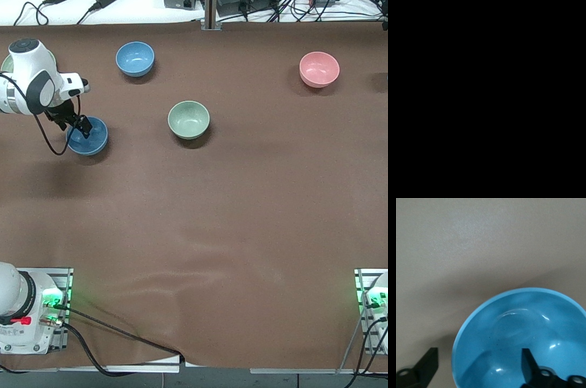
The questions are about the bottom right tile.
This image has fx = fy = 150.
Going straight from the blue bowl near (532, 324) to the spot at (409, 295) covers six inches.
The real-world distance between the spot at (477, 267) and the spot at (566, 360) is approximately six inches.
Looking through the camera, the spot at (502, 332) is about seven inches away.
Along the camera's viewing axis, the spot at (409, 295) is seven inches out.
